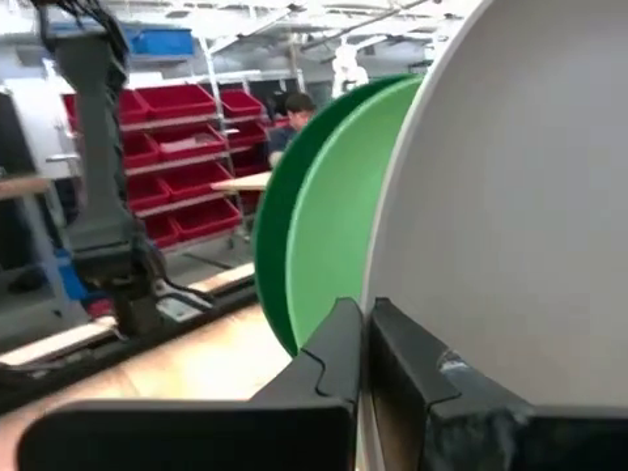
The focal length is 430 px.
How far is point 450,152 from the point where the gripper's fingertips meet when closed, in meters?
0.052

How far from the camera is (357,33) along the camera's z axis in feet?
15.802

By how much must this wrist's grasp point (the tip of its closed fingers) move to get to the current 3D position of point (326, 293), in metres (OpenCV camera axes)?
(-0.005, 0.014, 0.126)

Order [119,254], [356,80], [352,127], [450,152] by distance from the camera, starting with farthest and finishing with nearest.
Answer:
[356,80]
[119,254]
[352,127]
[450,152]

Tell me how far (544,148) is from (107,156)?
0.483 metres

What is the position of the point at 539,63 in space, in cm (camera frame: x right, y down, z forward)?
(6.8, -5.2, 12.4)

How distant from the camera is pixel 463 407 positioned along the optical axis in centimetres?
5.4

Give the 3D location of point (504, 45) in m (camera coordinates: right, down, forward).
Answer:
(0.055, -0.055, 0.119)

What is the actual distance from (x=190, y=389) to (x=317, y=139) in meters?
0.277

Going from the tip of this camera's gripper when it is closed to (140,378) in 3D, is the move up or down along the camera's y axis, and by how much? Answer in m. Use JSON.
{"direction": "down", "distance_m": 0.133}

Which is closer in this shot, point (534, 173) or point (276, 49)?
point (534, 173)

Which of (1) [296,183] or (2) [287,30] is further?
(2) [287,30]

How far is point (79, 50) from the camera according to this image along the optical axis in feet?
1.619

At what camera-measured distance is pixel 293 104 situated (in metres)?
3.081

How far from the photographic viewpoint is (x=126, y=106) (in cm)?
318.8

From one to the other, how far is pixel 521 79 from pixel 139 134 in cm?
353.1

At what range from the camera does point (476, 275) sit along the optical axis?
12.9 centimetres

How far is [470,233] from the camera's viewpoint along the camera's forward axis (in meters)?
0.126

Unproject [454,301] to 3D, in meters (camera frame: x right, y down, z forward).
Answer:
(0.043, 0.020, 0.127)

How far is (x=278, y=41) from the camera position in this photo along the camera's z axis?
189.43 inches

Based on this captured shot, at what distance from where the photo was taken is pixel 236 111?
3.908m

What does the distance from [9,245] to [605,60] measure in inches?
136.30

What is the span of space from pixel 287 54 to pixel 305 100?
2112mm

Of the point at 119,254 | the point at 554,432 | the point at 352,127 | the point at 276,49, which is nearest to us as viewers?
the point at 554,432

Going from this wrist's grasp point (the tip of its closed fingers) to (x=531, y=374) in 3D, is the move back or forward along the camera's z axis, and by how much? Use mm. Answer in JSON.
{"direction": "forward", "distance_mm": 29}

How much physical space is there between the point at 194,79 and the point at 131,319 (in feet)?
11.683

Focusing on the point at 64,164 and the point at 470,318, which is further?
the point at 64,164
